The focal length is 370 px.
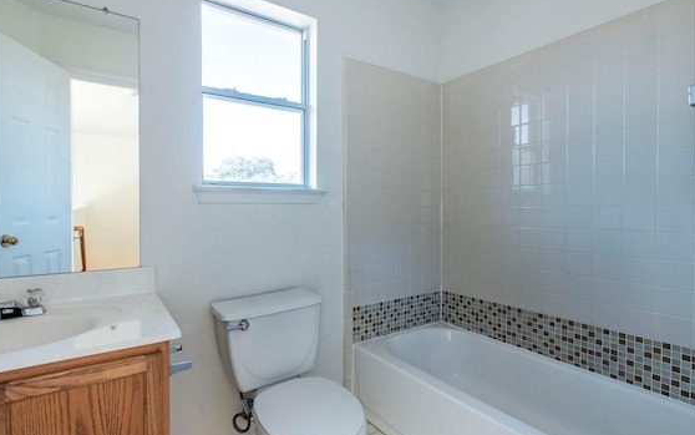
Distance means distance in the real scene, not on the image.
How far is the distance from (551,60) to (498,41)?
366 mm

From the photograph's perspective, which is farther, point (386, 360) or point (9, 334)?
point (386, 360)

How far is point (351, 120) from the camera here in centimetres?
211

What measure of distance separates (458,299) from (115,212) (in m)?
2.01

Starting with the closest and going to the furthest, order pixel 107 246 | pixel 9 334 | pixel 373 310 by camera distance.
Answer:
pixel 9 334, pixel 107 246, pixel 373 310

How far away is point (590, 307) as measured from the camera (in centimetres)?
182

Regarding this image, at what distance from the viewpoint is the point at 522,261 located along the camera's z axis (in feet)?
6.89

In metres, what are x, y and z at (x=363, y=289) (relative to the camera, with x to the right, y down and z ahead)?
(0.09, 0.42, 2.18)

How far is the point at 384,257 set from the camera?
2.26 m

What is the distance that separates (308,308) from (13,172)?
4.08 feet

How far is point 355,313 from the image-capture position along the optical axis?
2.15 meters

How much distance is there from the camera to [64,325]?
1.22 m

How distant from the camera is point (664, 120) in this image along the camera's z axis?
157 cm

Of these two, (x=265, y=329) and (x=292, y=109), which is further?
(x=292, y=109)

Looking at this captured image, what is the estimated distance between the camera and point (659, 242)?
1596 millimetres

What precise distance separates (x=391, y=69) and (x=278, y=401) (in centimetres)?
190

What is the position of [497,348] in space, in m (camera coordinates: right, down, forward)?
(0.86, 0.75, 2.17)

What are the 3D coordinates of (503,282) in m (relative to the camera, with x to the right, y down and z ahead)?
(0.91, 0.38, 2.19)

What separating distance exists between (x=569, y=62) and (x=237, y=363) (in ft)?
6.93

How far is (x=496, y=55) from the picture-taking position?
7.21ft

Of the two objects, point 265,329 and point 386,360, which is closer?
point 265,329

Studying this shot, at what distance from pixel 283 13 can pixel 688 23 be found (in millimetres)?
1759

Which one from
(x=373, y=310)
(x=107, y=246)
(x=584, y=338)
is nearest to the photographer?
(x=107, y=246)
